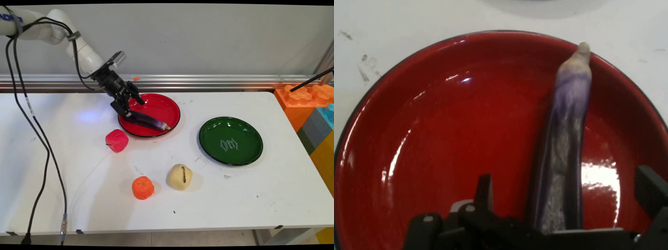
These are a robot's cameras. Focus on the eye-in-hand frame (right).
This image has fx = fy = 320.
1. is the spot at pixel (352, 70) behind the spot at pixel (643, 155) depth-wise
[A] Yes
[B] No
A
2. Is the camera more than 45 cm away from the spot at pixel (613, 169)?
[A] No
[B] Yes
A
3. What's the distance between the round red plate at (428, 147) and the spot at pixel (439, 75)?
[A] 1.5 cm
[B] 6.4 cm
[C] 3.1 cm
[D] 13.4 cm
B
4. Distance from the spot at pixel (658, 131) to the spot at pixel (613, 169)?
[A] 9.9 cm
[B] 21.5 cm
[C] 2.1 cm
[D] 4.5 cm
D
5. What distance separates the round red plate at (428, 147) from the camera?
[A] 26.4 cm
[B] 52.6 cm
A
